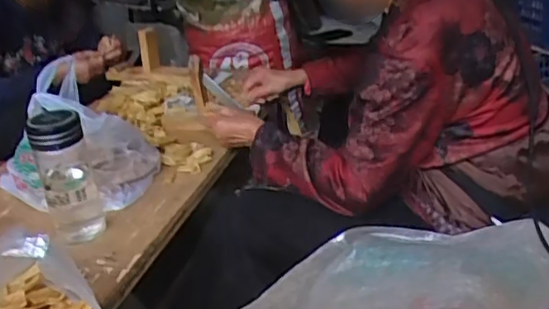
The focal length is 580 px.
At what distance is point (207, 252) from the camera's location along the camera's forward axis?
907 millimetres

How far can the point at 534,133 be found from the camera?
34.11 inches

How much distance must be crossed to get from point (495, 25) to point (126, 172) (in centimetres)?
59.1

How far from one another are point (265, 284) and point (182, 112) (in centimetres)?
39.2

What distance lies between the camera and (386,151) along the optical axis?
814 mm

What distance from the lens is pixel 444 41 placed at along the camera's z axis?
784mm

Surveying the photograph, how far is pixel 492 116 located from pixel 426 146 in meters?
0.107

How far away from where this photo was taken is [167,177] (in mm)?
934

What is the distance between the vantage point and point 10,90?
1.458 meters

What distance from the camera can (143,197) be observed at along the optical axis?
0.887m

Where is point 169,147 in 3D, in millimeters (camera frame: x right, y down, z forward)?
(-185, -12, 1027)

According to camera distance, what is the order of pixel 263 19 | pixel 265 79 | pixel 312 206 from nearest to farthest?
pixel 312 206, pixel 265 79, pixel 263 19

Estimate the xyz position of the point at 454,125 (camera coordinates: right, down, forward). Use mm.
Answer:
(261, -43, 840)

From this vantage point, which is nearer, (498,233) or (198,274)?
(498,233)

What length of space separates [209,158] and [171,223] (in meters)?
0.169

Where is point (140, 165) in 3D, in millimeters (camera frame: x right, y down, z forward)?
(-213, 18, 919)

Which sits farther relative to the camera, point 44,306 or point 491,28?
point 491,28

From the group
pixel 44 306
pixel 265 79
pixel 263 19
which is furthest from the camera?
pixel 263 19

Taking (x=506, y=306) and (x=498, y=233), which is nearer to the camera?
(x=506, y=306)

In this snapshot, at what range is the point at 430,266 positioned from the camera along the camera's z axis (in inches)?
27.93

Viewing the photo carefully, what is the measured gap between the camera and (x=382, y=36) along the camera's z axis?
899 millimetres

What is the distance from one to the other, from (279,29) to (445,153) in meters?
0.967

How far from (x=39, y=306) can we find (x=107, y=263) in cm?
11.7
